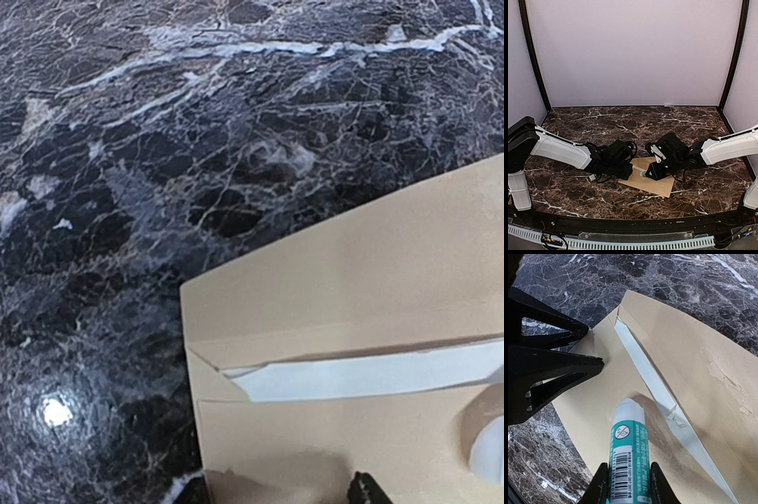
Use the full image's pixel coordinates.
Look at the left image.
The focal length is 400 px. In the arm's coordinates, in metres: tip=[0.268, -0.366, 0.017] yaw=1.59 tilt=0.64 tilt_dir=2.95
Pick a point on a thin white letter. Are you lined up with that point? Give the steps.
Thin white letter: pixel (376, 376)
Going straight down, the gripper lands at: (280, 490)
Offset right in the image ≈ 0.026 m
Offset up in the image ≈ 0.030 m
Image right, in the arm's axes = (cos(yaw), sin(yaw)) = (cos(1.59), sin(1.59)) = (-0.019, 1.000)
Image up, in the arm's axes = (-sin(yaw), cos(yaw)) = (-1.000, -0.019)
Move = offset right × image right + offset up × image up = 0.026 × (-0.019, 1.000) + 0.030 × (-1.000, -0.019) = (-0.030, 0.025) m
Goal = tip + move = (0.268, -0.366) + (-0.030, 0.025) = (0.238, -0.341) m
Length of the move = √((-0.030)² + 0.025²) = 0.039 m
Lined up (within 0.02 m)? 0.039 ≥ 0.02, so no
